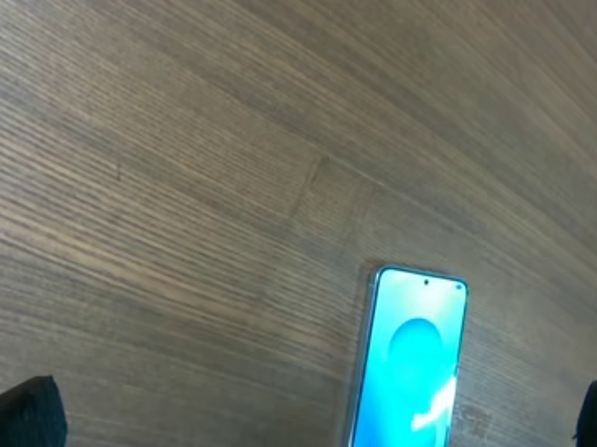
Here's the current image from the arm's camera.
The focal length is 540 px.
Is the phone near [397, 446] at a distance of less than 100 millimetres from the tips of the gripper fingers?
nope
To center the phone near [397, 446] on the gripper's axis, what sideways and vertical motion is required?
38 millimetres right / 169 millimetres down
